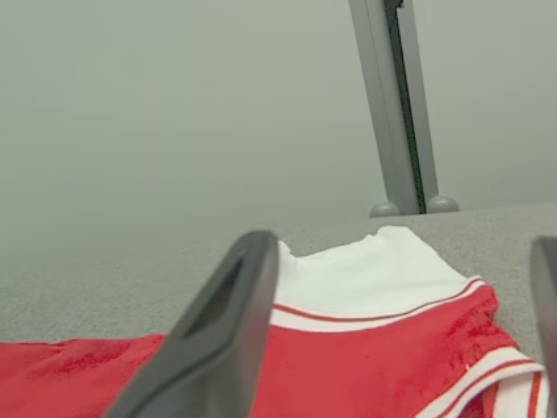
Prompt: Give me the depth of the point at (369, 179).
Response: 30.4 in.

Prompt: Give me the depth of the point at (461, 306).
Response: 12.0 in.

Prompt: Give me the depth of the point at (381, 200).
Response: 30.6 in.

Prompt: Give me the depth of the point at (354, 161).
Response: 30.3 in.

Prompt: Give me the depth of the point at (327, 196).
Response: 31.5 in.

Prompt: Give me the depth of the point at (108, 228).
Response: 36.3 in.

